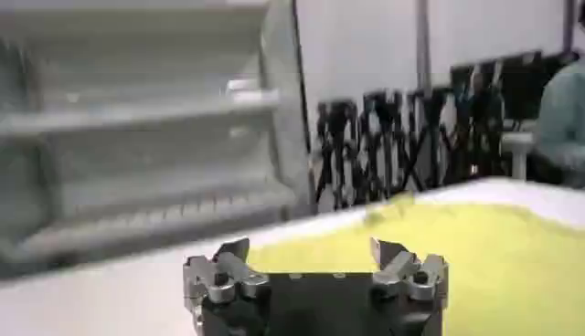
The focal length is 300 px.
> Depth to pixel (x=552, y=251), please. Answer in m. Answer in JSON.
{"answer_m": 0.367}
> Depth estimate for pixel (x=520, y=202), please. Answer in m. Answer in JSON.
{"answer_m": 0.518}
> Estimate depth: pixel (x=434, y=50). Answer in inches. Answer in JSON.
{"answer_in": 72.4}
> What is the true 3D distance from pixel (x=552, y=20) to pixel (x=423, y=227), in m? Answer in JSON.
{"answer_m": 2.548}
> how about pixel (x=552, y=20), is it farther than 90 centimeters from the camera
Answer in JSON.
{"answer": true}
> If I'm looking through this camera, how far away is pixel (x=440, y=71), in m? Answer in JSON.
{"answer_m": 1.881}
